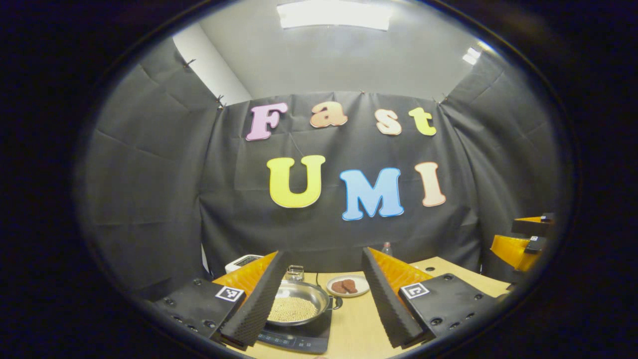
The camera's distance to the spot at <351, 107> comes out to 107.3 centimetres.
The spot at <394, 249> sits 77.7 centimetres from the camera.
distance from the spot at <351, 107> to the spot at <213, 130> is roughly 116.5 centimetres
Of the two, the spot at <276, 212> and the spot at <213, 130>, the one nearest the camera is the spot at <276, 212>.
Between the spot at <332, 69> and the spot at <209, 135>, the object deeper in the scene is the spot at <332, 69>.
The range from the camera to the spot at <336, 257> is 82.5 centimetres.
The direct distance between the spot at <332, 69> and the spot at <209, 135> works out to 215.3 centimetres.
